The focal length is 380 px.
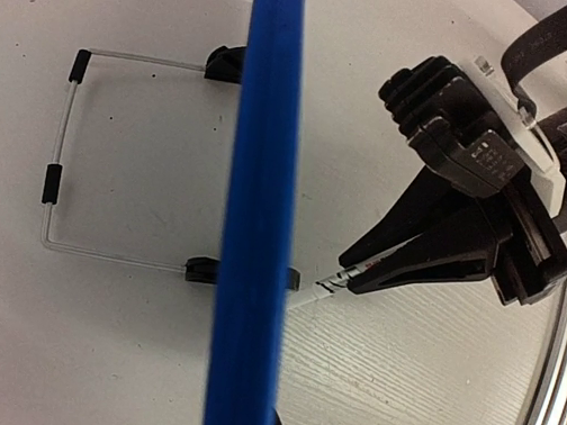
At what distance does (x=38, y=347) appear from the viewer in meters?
0.201

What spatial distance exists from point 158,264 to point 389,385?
0.612 feet

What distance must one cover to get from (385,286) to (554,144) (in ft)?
0.382

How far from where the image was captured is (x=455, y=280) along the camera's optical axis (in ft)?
0.567

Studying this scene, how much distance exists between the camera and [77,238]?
0.228m

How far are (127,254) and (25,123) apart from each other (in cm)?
13.5

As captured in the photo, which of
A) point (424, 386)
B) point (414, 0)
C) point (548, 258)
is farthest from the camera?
point (414, 0)

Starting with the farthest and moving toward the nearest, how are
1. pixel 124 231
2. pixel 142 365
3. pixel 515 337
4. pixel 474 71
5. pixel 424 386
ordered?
pixel 515 337
pixel 424 386
pixel 124 231
pixel 142 365
pixel 474 71

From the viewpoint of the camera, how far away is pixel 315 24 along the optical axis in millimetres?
336

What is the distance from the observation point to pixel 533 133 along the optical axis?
0.096 meters

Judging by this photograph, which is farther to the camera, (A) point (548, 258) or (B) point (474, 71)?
(A) point (548, 258)

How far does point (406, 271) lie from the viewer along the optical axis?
0.180 metres

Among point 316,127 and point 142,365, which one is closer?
point 142,365

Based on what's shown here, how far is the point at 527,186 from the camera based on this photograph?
0.150m

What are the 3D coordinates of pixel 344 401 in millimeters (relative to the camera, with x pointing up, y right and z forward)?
(-132, 45, 244)

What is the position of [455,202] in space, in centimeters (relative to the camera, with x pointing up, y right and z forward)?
(0.5, 8.3, 17.4)

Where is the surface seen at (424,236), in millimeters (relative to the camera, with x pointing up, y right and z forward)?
(-11, 66, 172)

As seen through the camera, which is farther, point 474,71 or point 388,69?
point 388,69

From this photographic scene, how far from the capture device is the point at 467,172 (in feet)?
0.343

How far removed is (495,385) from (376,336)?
0.445 ft

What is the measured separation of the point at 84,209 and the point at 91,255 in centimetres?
3.3

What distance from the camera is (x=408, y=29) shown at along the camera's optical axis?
0.370 m

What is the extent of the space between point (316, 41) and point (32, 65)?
0.825 feet
